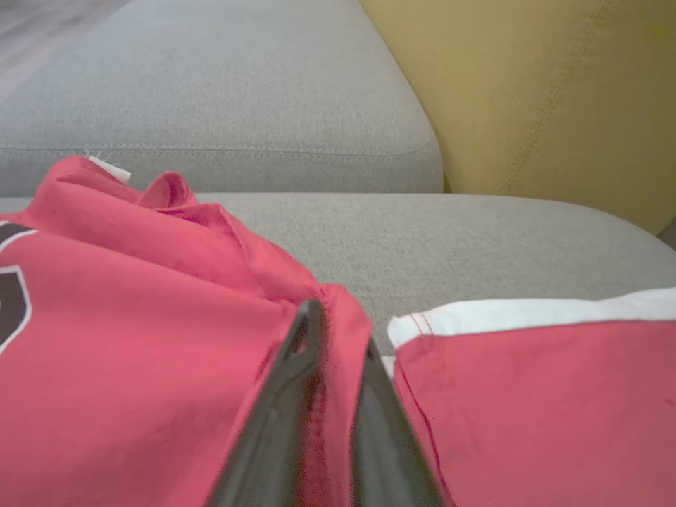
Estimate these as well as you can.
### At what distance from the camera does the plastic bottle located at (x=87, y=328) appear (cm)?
I don't see the plastic bottle anywhere in the frame.

### Estimate the distance from the camera to the yellow backrest located at (x=541, y=92). In cm, please.
That's 37 centimetres.

